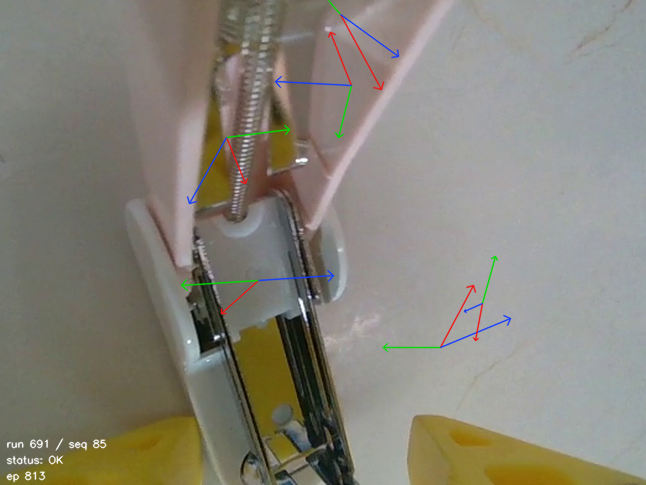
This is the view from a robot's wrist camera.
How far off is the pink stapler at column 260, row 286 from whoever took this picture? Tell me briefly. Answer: 7.3 centimetres, roughly.
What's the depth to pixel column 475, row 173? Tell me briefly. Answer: 11.8 centimetres or so.
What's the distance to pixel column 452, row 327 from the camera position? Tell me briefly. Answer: Depth: 12.0 centimetres.
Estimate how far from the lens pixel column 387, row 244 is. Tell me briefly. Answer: I'd say 10.8 centimetres.
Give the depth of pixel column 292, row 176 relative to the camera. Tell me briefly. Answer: 7.1 centimetres.
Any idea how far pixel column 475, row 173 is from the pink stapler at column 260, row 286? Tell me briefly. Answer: 6.8 centimetres or so.
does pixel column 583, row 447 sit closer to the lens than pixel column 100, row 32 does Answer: no
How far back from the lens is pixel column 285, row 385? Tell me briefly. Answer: I'd estimate 8.0 centimetres.
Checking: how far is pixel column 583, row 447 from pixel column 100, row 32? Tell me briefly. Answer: Roughly 17.0 centimetres.
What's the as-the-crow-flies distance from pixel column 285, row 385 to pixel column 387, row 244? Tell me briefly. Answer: My estimate is 4.2 centimetres.
